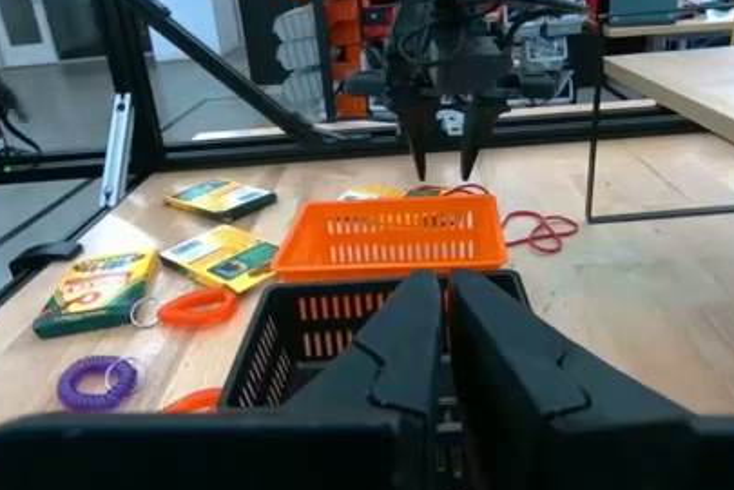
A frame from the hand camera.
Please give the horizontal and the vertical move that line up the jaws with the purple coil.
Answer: It needs 16.9 cm left and 18.4 cm down.
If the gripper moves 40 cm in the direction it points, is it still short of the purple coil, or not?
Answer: No
